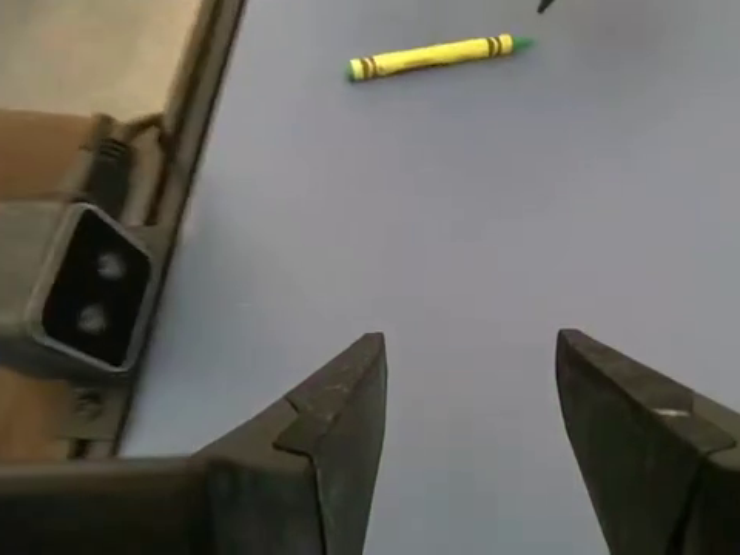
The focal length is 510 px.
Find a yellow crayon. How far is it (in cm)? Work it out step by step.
Location: (452, 53)
Endpoints: (348, 71), (530, 38)
Apparent span = √((530 − 348)² + (71 − 38)²) = 185 px
Actual span ≈ 9.3 cm
Depth = focal length × actual span / apparent span = 510 × 9.3 / 185 = 25.6 cm
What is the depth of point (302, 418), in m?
0.068
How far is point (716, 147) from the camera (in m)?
0.223
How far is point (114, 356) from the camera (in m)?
0.159
